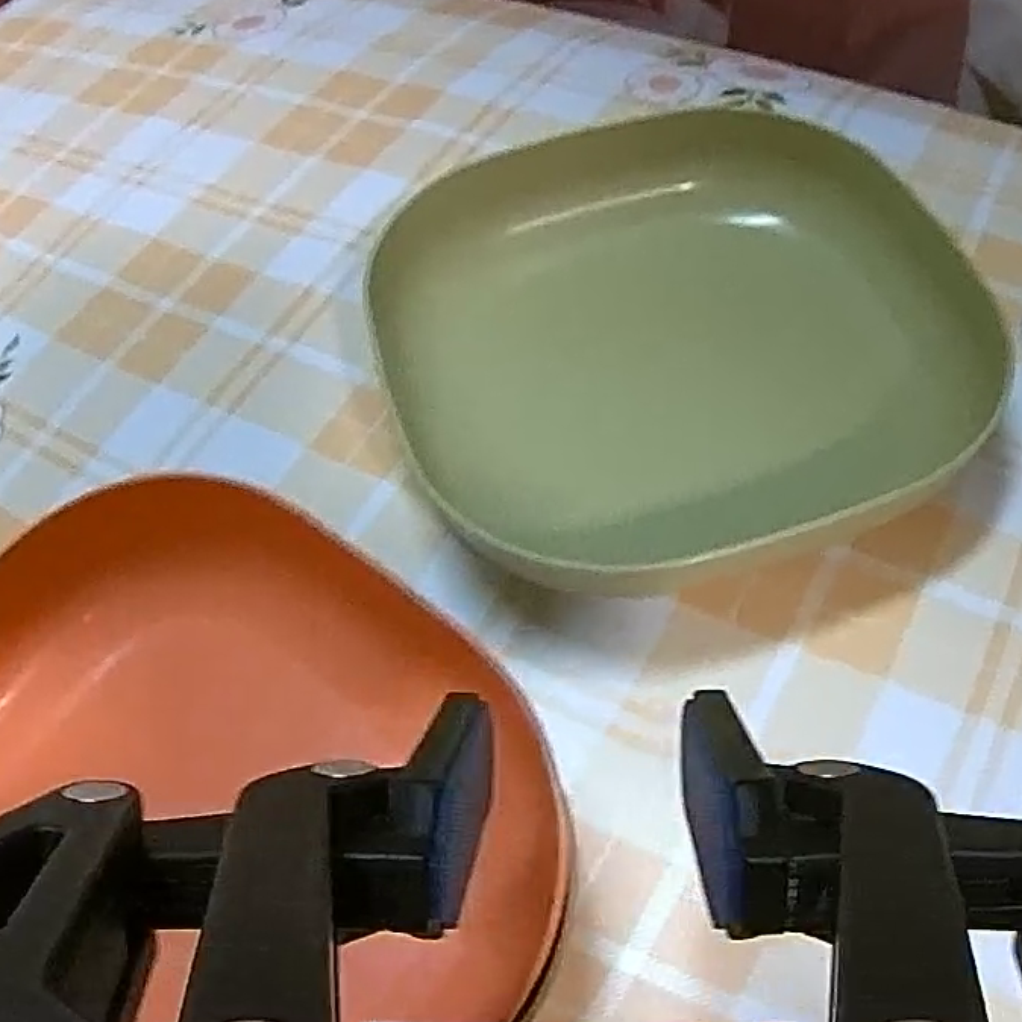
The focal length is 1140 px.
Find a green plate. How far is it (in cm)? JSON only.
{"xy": [667, 346], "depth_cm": 29.8}
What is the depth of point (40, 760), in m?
0.201
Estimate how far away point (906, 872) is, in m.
0.078
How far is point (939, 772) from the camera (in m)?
0.223
